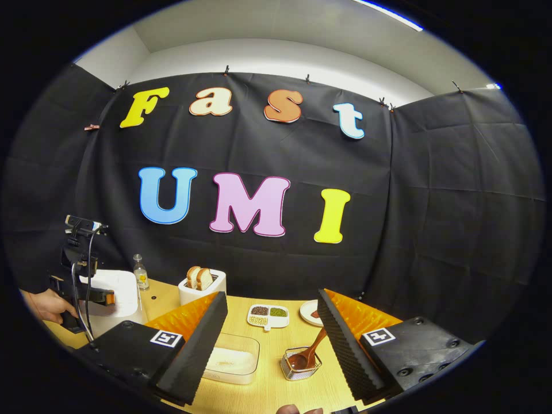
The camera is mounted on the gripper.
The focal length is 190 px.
Depth reading at the point at column 327, row 122, in cm? Number only.
88.6
From the camera, how far is the point at column 127, row 126, in cm? Number only.
69.0
Depth reading at the point at column 316, row 158, in cm? Number only.
88.1
I'm checking: the point at column 307, row 265 further than 200 centimetres from the camera?
nope
depth of the point at column 247, row 130
I need it in cm. Number only.
83.9
How far into the scene is the point at column 125, row 202, counting from the camera, in cm? Number only.
73.2
